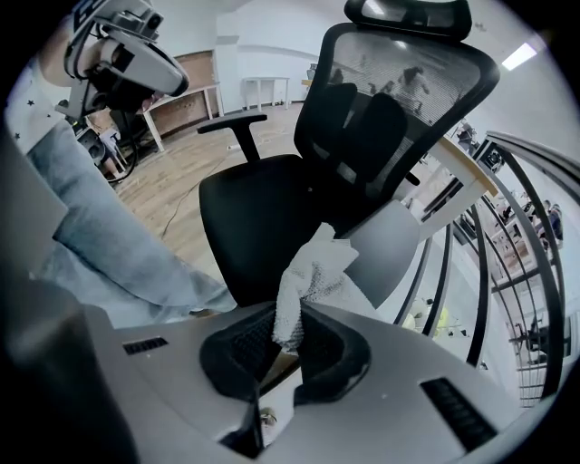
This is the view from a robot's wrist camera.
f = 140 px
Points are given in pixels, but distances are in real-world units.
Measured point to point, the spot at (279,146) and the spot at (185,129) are 223 cm apart.
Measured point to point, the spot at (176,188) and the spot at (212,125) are 113 cm apart.
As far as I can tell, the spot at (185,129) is 187 cm from the camera.
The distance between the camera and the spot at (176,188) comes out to 105 cm.
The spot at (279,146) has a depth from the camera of 148 cm.
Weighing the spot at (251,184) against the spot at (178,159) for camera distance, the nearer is the spot at (251,184).
